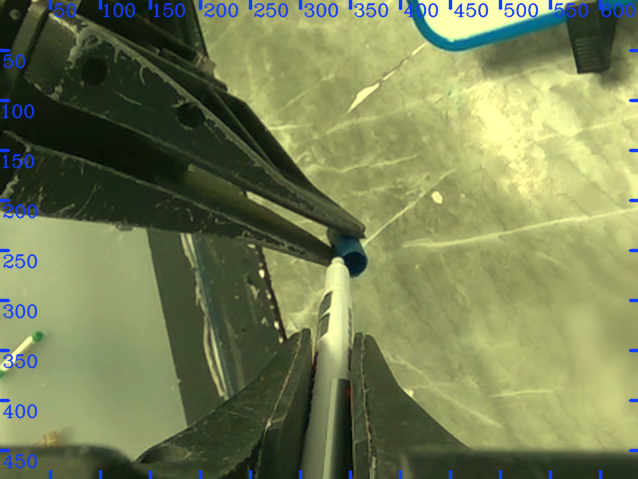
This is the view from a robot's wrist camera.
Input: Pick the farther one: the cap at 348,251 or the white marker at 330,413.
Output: The cap.
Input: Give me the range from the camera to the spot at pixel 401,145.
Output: 32.8 centimetres.
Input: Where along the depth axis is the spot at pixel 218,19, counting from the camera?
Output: 47.6 centimetres.
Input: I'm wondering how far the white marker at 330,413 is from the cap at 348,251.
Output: 10.3 centimetres.
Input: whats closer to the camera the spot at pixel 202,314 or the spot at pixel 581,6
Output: The spot at pixel 581,6.
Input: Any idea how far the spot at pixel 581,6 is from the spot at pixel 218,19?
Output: 31.6 centimetres.
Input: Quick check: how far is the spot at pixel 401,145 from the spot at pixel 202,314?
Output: 19.9 centimetres.
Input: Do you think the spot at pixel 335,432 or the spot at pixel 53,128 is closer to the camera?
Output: The spot at pixel 335,432.
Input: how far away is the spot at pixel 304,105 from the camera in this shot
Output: 39.1 centimetres.
